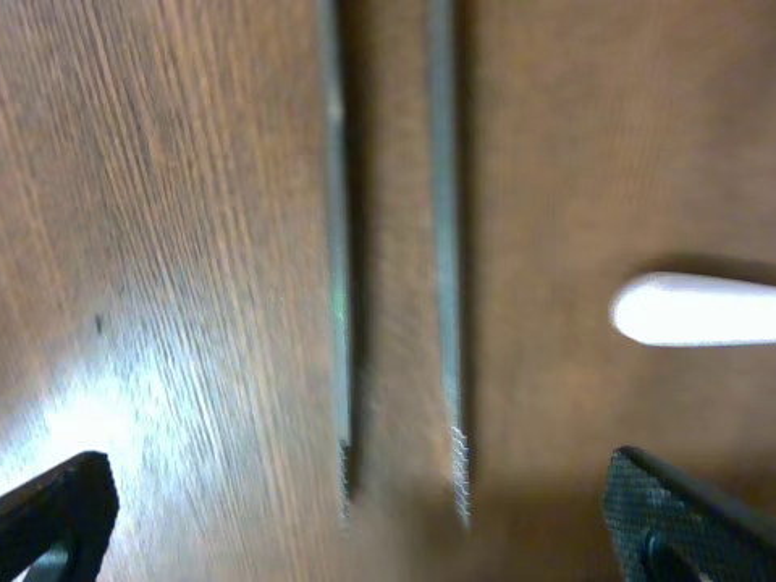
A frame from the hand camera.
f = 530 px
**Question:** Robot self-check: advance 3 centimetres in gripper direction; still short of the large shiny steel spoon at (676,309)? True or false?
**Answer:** true

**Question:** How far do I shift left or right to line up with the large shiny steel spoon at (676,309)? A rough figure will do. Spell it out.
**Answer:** right by nine centimetres

